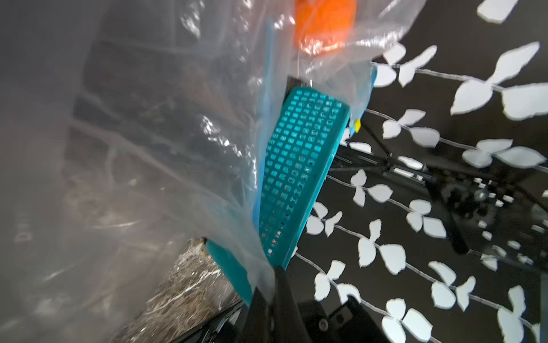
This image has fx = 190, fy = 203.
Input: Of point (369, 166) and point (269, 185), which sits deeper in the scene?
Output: point (369, 166)
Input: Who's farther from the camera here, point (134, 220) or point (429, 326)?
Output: point (429, 326)
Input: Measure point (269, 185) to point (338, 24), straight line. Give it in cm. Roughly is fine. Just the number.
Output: 19
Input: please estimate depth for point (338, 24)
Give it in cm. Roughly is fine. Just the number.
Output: 20
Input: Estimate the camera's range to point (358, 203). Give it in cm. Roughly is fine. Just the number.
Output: 89
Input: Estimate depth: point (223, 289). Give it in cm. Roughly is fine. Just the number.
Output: 42
